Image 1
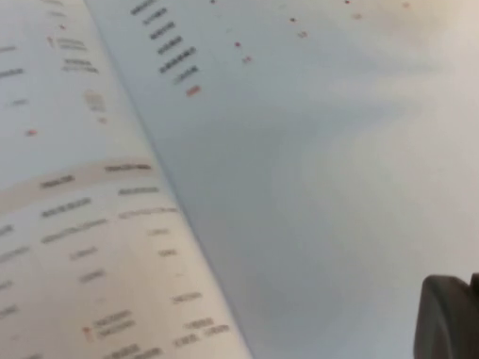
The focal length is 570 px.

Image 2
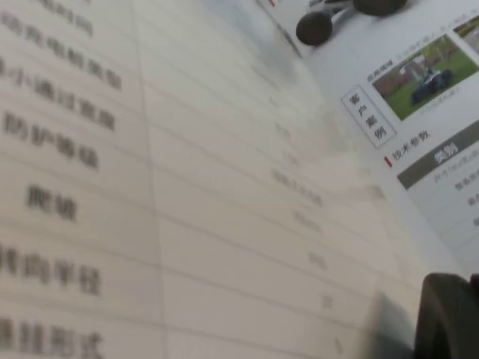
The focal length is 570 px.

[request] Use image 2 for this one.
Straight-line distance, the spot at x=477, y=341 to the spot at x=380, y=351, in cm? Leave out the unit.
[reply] 3.3
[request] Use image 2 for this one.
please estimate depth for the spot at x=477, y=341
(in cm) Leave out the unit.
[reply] 8.4
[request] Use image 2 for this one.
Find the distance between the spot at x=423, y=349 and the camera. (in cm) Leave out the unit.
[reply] 11.0
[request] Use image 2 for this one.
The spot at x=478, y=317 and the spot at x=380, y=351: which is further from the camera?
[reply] spot at x=380, y=351
